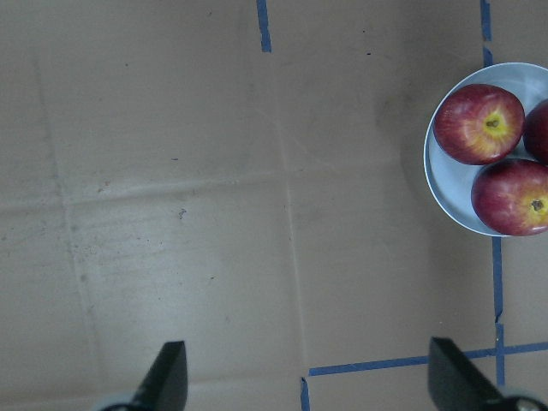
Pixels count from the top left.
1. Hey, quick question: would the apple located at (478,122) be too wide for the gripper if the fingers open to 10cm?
No.
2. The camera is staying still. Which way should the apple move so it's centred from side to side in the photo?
Left.
